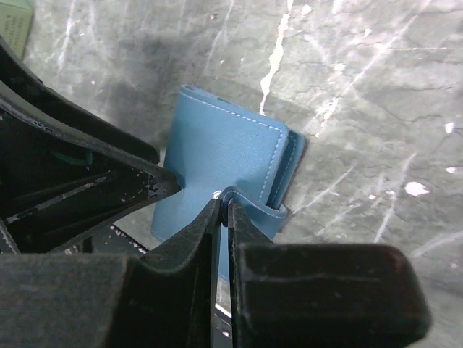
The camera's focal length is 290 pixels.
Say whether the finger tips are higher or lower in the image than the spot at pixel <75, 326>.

The finger tips are higher in the image.

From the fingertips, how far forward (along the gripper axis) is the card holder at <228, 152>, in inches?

Around 0.9 inches forward.

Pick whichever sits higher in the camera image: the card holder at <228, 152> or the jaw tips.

The card holder at <228, 152> is higher in the camera image.

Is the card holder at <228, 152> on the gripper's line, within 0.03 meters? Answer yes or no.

Yes.

